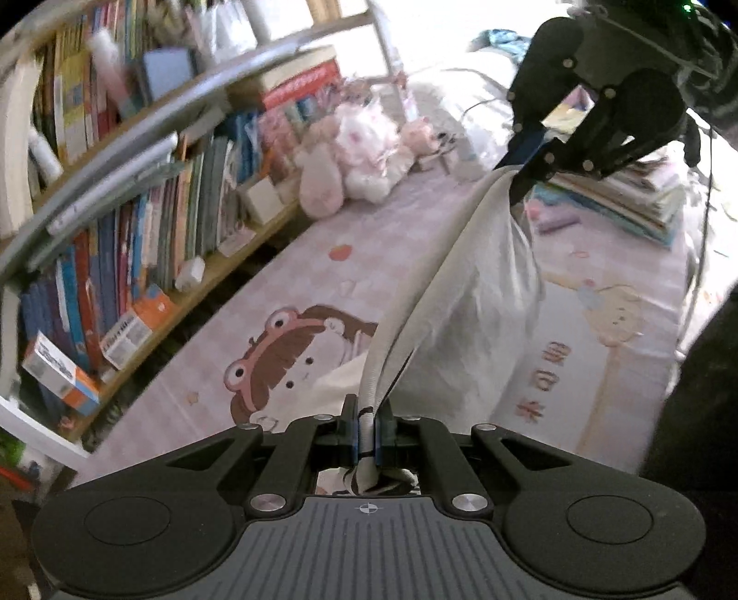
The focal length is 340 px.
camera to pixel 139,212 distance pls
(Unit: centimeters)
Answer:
around 42.2 centimeters
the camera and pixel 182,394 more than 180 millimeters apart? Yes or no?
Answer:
yes
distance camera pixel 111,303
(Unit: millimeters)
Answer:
around 439 millimeters
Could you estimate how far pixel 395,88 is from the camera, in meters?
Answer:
around 0.601 meters
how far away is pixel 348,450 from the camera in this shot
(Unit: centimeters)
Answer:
around 10.0 centimeters
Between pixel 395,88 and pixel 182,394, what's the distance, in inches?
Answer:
around 26.9 inches
